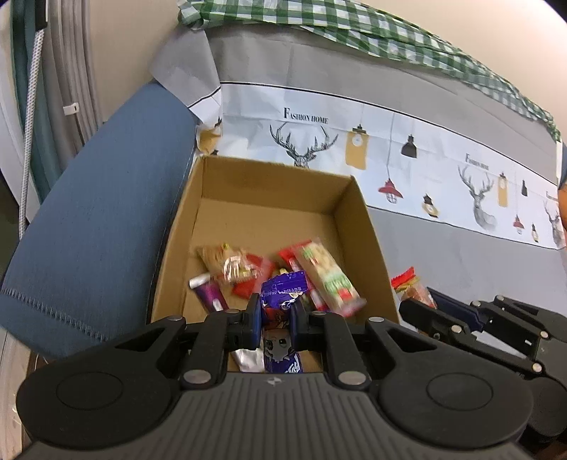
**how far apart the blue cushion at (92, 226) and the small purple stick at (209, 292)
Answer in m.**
Roughly 0.179 metres.

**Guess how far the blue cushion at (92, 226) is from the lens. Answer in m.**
Roughly 0.254 metres.

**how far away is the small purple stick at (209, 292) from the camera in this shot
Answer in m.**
Roughly 0.349 metres.

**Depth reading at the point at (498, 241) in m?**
Roughly 0.622 metres.

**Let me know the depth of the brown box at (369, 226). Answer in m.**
Roughly 0.383 metres.

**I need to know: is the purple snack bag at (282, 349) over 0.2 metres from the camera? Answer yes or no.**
No.

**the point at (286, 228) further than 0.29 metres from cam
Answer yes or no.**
Yes.

